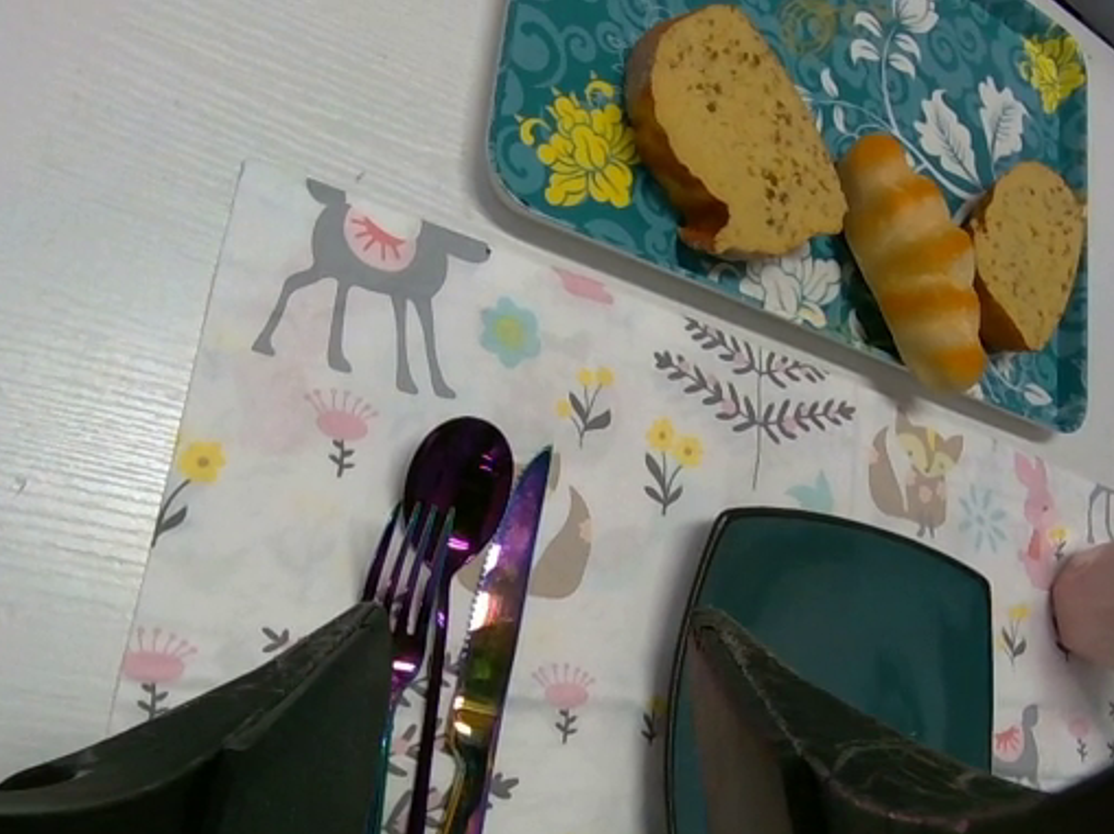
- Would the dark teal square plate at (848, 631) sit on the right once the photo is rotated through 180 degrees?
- No
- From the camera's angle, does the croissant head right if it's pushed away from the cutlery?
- Yes
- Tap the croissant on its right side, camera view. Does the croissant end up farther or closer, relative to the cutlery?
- Closer
